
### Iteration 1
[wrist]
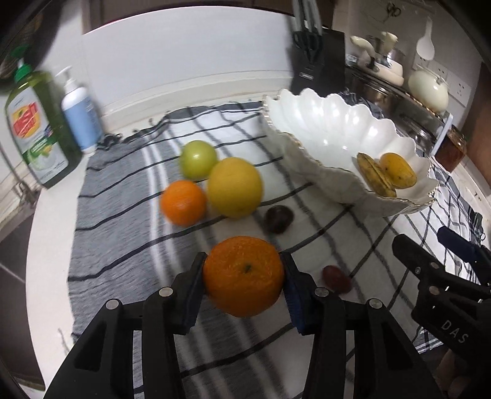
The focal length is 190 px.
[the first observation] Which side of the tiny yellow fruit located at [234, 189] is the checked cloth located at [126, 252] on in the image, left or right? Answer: left
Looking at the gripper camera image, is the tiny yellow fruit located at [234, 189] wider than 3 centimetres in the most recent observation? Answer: yes

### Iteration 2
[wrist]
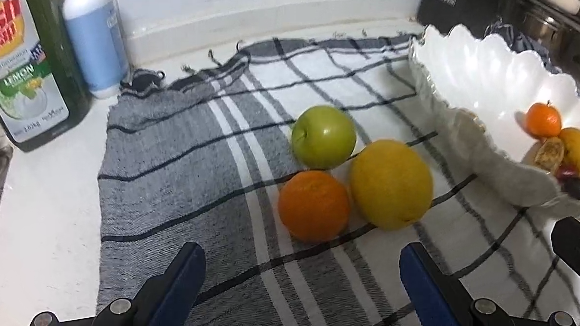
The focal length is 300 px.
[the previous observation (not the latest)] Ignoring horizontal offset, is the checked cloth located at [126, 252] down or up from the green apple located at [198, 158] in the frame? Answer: down
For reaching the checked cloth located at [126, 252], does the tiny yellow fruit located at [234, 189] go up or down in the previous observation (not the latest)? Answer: down
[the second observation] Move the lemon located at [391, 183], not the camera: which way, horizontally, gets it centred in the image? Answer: left
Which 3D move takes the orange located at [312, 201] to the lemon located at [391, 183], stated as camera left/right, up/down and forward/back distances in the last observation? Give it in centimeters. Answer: right 4.7 centimetres, up 1.0 centimetres, back 0.2 centimetres
